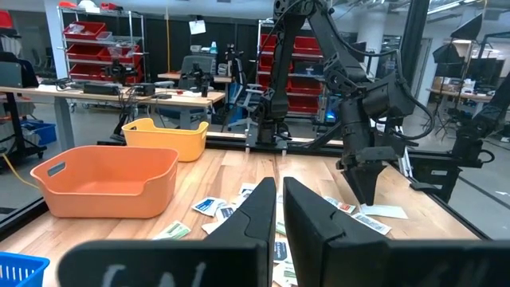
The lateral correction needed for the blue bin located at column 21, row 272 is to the left.
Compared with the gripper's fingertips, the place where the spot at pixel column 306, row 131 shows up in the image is higher.
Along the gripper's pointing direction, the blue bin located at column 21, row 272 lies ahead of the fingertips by 10.0 cm.
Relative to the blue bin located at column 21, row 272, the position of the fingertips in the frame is higher.
